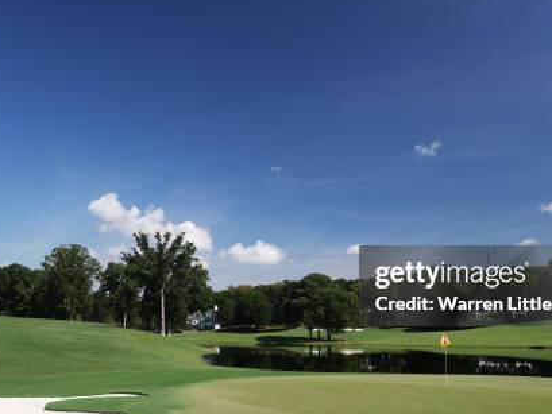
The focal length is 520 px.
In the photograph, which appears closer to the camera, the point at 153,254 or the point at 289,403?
the point at 289,403

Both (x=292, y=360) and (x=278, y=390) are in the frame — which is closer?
(x=278, y=390)

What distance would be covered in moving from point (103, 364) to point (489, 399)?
3013cm

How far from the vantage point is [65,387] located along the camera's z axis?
2551cm

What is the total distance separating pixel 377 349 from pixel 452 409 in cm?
6412

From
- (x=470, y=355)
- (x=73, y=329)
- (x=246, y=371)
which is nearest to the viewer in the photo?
(x=246, y=371)

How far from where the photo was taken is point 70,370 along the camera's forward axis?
36.3 meters

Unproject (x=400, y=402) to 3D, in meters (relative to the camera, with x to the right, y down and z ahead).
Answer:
(4.33, 6.82, 18.19)

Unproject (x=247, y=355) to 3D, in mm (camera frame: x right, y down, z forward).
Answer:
(-3649, 19331, 68181)

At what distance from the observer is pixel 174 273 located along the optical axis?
261 feet

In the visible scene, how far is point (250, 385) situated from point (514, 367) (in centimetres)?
3501

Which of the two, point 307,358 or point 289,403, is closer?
point 289,403

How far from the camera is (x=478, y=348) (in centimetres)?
7739

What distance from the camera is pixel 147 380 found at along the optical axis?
2870cm

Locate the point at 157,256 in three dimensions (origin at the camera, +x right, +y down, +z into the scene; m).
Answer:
(-17.74, 7.52, 78.40)

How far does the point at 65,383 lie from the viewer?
27262 mm

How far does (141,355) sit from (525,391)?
3412 cm

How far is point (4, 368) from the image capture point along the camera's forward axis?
35.2 m

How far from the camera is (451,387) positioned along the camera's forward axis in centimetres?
2097

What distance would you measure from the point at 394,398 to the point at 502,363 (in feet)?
135

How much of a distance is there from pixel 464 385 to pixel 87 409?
48.6 feet

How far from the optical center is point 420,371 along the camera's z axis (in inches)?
1797

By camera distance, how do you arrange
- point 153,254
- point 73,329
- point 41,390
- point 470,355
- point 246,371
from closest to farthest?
1. point 41,390
2. point 246,371
3. point 73,329
4. point 470,355
5. point 153,254
